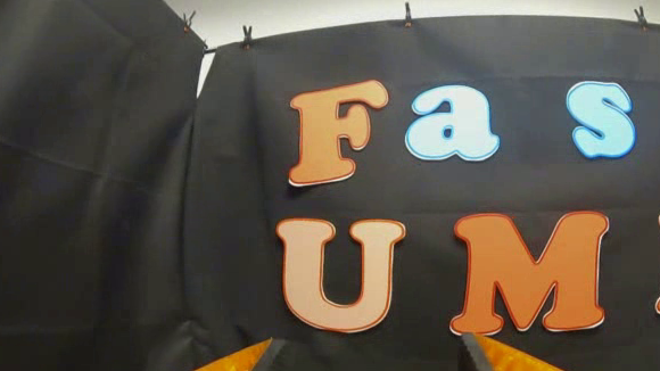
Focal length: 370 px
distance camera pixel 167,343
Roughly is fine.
84 cm
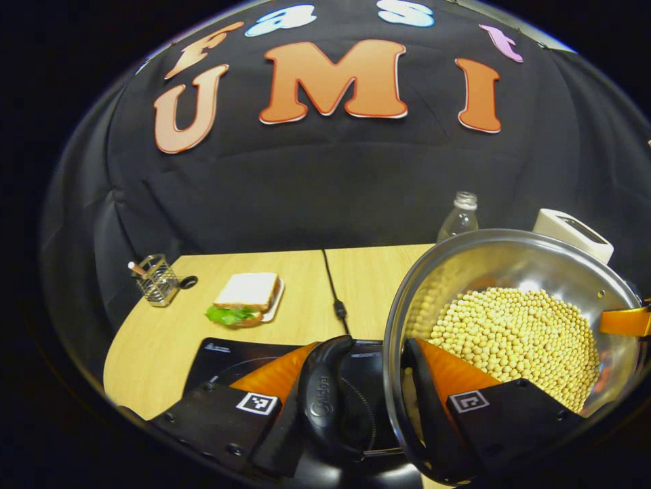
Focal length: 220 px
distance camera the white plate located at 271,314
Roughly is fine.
33 cm
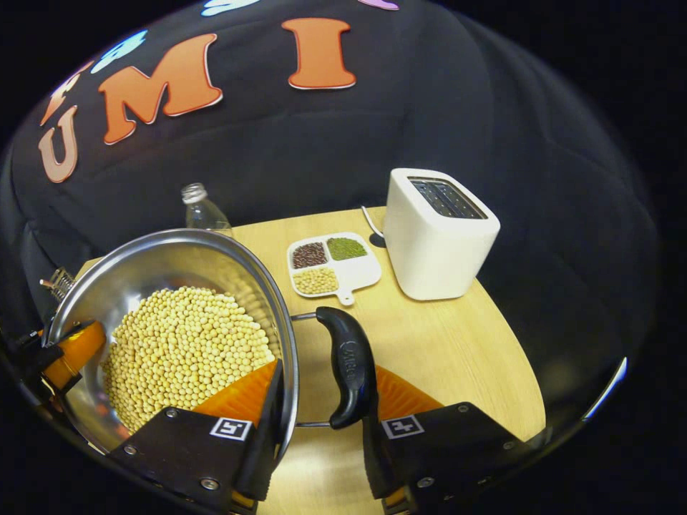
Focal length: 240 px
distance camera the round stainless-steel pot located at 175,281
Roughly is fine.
20 cm
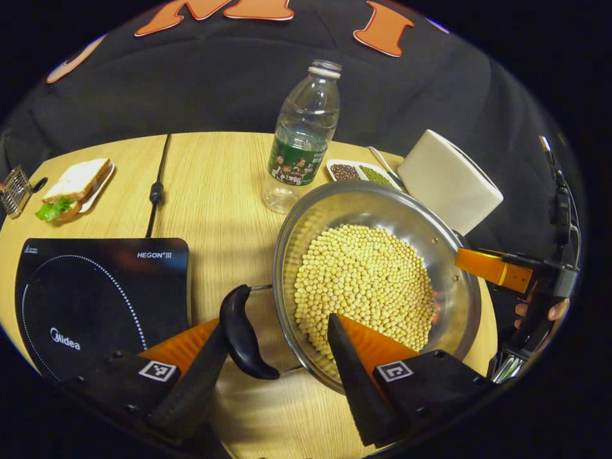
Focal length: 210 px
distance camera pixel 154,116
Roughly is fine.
30 cm
